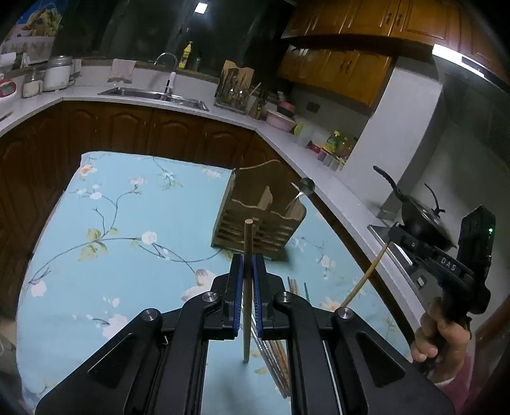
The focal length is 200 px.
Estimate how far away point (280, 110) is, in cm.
162.4
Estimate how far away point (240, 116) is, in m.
1.47
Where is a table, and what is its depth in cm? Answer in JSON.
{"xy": [127, 223], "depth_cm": 33.5}
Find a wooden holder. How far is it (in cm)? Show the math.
Position in the image: (260, 220)
Edge pixels: (223, 196), (303, 220)
Apparent size = sqrt((303 - 223)^2 + (220 - 196)^2) = 84 px
Real size ≈ 15.0 cm
Depth = focal length * real size / apparent size = 200 * 15.0 / 84 = 35.7 cm
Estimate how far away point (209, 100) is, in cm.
154.7
